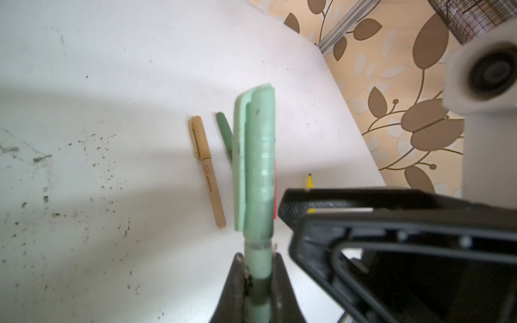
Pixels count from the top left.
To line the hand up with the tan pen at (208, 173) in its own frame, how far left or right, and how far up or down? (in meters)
Left 0.059 meters / down 0.022 meters.
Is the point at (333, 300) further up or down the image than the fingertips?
Down.
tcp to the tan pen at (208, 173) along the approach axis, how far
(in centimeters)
12.4 centimeters.
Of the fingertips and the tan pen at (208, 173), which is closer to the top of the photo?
The tan pen at (208, 173).
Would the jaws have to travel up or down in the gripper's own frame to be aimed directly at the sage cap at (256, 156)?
Up.
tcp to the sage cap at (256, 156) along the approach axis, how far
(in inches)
0.4 inches.
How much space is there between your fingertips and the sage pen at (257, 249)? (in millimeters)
17 millimeters.
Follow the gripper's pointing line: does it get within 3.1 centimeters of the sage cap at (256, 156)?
No.
